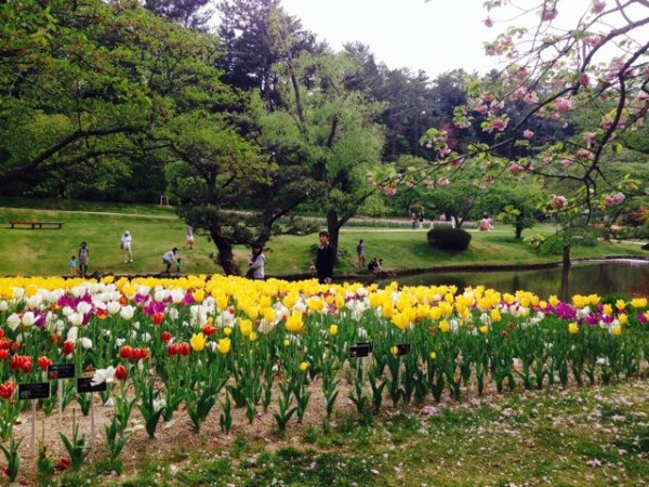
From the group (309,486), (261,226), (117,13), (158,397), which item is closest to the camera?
(309,486)

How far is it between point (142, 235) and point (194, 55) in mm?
13224

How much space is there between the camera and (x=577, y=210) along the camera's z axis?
6.04 m

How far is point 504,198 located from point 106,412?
127ft

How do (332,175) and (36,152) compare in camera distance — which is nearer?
(36,152)

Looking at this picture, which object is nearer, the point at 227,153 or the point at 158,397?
the point at 158,397

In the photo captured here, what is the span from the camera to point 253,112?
27484 millimetres

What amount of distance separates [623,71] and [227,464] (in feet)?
13.9

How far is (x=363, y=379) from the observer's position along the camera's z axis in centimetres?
544

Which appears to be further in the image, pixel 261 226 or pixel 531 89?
pixel 261 226

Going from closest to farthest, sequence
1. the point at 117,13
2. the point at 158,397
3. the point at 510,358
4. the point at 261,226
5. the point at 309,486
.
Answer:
the point at 309,486 → the point at 158,397 → the point at 510,358 → the point at 117,13 → the point at 261,226

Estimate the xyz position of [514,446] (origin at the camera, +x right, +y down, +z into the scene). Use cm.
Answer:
(148, 158, 424)

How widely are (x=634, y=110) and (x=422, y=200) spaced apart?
38478mm

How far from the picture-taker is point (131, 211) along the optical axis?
37.9 m

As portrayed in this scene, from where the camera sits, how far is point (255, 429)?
13.8ft

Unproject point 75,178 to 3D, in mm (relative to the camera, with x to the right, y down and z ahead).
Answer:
(-8207, -2154, 17969)

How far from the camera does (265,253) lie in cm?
2850

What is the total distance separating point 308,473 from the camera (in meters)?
3.63

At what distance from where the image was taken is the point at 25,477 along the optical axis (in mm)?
3256

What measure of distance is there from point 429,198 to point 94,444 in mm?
39438

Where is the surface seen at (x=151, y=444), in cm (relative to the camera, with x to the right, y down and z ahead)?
(-120, 140, 380)

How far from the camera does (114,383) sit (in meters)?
4.31

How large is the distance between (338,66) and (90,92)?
1663 centimetres
